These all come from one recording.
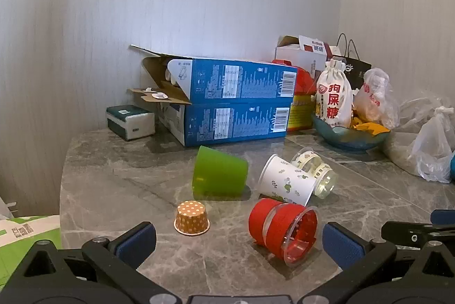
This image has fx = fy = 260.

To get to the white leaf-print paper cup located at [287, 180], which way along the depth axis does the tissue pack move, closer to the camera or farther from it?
closer

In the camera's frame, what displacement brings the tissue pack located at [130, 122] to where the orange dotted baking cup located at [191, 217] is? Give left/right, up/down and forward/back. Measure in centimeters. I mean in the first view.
right 19.9 cm; down 16.8 cm; back 26.4 cm

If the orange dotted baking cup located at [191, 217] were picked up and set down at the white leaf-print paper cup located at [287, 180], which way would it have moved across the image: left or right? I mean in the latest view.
right

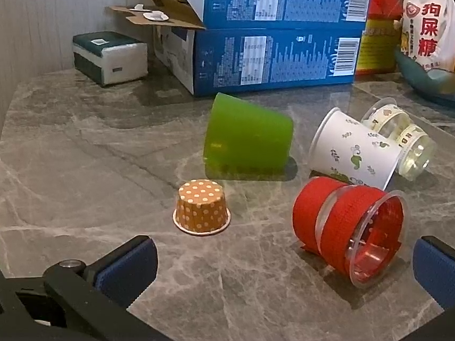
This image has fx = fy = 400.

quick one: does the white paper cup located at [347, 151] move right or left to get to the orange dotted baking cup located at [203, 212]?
left

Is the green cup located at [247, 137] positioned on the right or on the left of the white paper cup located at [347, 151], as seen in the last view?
left

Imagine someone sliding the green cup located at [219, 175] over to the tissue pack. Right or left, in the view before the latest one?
left

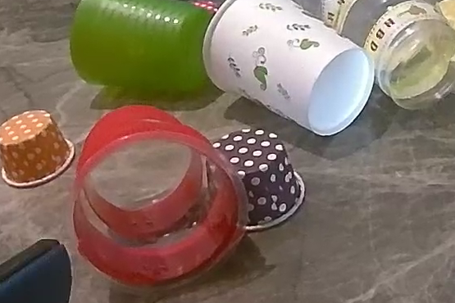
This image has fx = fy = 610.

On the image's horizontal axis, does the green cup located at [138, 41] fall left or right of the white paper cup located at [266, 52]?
left

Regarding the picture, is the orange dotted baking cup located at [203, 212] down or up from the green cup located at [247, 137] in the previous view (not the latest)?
down

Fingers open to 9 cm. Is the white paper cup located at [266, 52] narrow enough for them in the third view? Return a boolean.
true

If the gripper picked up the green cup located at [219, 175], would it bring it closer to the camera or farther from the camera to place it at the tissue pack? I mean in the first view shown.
farther

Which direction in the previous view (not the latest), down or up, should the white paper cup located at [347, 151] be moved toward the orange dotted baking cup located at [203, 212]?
down

